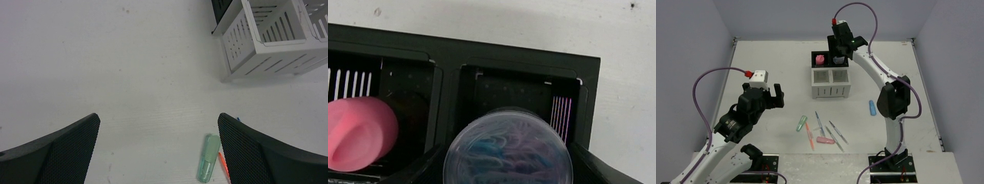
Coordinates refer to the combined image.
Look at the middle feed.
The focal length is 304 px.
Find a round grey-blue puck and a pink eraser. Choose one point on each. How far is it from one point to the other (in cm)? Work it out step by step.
Round grey-blue puck: at (509, 182), depth: about 14.4 cm
Pink eraser: at (353, 135), depth: about 16.1 cm
Gap in the image plane: about 8.6 cm
Depth gap = 16.1 - 14.4 = 1.7 cm
Distance = sqrt(gap in the image plane^2 + depth gap^2) = sqrt(8.6^2 + 1.7^2) = 8.8 cm
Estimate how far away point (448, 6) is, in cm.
30.9
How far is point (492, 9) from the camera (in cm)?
31.1
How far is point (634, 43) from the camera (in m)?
0.32
